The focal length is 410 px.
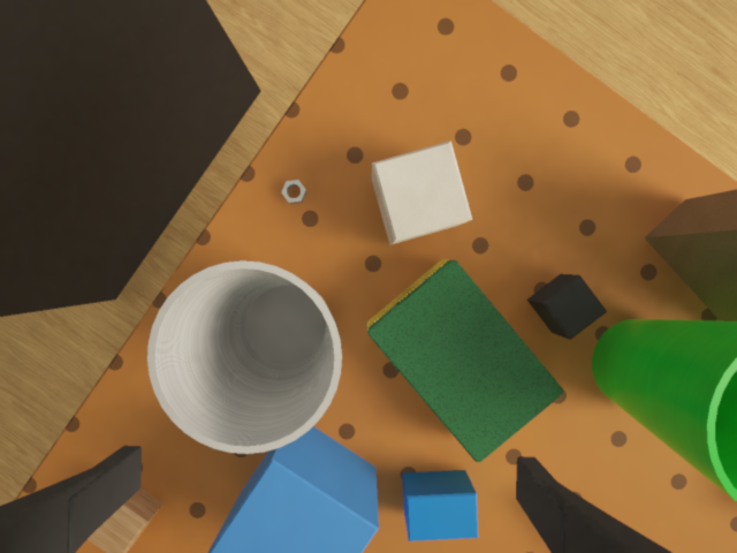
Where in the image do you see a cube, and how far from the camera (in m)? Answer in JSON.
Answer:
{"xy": [567, 305], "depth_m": 0.233}

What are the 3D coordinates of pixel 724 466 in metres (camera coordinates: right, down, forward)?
(0.168, 0.089, 0.195)

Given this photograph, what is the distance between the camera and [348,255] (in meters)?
0.257

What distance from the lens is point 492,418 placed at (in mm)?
228

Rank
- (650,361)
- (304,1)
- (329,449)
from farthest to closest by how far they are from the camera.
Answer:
(304,1) → (329,449) → (650,361)

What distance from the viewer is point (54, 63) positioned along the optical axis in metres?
0.486

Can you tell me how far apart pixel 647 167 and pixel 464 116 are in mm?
118

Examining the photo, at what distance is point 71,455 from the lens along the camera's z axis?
260mm

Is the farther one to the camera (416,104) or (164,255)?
(164,255)

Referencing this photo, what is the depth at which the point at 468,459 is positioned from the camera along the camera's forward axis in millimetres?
262

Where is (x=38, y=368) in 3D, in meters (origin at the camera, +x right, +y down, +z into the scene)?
(-0.791, 0.219, 0.990)

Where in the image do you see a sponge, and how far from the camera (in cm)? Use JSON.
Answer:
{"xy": [463, 358], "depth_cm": 22.7}

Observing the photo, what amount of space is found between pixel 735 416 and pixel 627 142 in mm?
165

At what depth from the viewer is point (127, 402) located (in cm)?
25.9

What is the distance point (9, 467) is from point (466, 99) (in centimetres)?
131.7

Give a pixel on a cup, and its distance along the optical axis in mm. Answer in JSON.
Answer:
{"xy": [244, 357], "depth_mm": 239}

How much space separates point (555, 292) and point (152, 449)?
0.264 meters

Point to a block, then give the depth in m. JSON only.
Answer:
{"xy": [304, 501], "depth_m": 0.199}

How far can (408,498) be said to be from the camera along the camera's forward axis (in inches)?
9.22

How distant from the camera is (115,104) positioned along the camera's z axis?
0.606 m

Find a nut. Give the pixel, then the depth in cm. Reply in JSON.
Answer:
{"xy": [289, 186], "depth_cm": 25.0}

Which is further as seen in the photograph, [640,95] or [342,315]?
[640,95]
